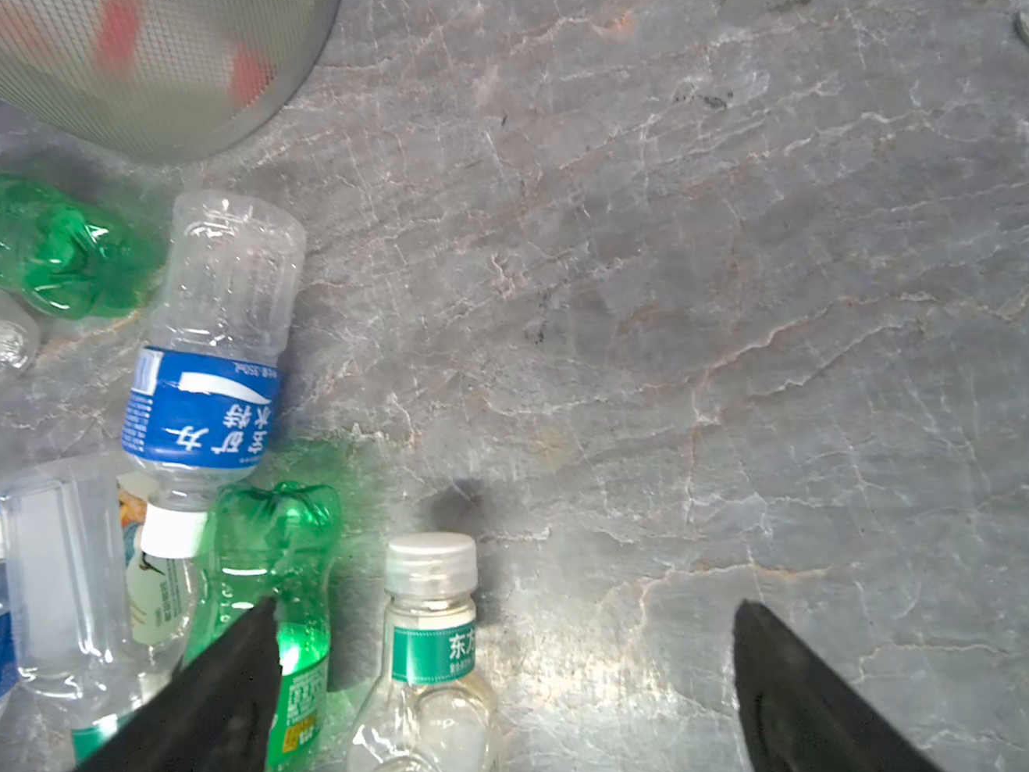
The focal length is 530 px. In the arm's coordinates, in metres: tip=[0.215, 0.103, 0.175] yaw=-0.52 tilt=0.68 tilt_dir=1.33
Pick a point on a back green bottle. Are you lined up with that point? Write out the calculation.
Back green bottle: pixel (51, 248)
Going straight down, the gripper lands at: (572, 510)
Gap right in the image: about -0.259 m
Gap up in the image: about 0.122 m
Image right, in the arm's axes = (cos(yaw), sin(yaw)) = (cos(-0.52), sin(-0.52)) = (0.868, -0.497)
Image up, in the arm's axes = (-sin(yaw), cos(yaw)) = (0.497, 0.868)
Move = gap right * image right + gap up * image up = -0.259 * (0.868, -0.497) + 0.122 * (0.497, 0.868) = (-0.164, 0.235) m
Target = tip + move = (0.215, 0.103) + (-0.164, 0.235) = (0.051, 0.338) m
Length of the move = sqrt((-0.164)^2 + 0.235^2) = 0.287 m
Lined up (within 0.02 m)? 0.287 >= 0.02, so no
